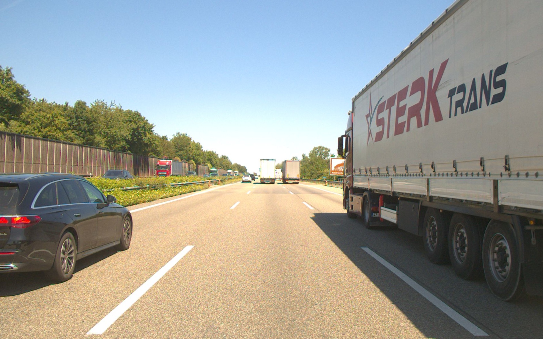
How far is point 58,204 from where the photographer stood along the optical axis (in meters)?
6.83

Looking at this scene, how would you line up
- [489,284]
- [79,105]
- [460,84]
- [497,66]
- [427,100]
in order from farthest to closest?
[79,105], [427,100], [460,84], [489,284], [497,66]

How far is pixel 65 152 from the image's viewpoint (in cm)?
6776

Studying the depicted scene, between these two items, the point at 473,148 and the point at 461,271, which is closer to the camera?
the point at 473,148

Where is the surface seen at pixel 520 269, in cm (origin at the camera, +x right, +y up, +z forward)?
(297, -113, 579)

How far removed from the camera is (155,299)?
6.09 meters

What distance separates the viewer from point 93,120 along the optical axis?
77664 millimetres

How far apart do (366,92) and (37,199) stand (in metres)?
10.3

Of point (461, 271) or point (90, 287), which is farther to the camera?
point (461, 271)

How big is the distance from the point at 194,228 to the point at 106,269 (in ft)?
20.5

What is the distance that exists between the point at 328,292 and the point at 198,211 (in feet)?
47.6

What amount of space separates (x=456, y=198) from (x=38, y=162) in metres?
60.5

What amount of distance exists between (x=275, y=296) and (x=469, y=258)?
3.04 m

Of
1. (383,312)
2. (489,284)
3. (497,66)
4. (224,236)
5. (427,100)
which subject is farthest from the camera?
(224,236)

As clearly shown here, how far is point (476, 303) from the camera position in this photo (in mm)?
5871

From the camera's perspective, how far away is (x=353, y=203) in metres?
17.1

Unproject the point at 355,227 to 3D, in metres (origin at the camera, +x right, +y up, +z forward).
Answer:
(2.49, -1.64, 14.47)

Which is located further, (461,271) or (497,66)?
(461,271)

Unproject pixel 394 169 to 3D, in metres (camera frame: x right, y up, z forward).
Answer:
(2.84, -0.01, 11.33)

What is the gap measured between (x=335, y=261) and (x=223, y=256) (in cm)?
212

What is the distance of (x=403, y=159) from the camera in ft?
34.3

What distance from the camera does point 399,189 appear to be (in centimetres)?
1086

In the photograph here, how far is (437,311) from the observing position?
5.63 m
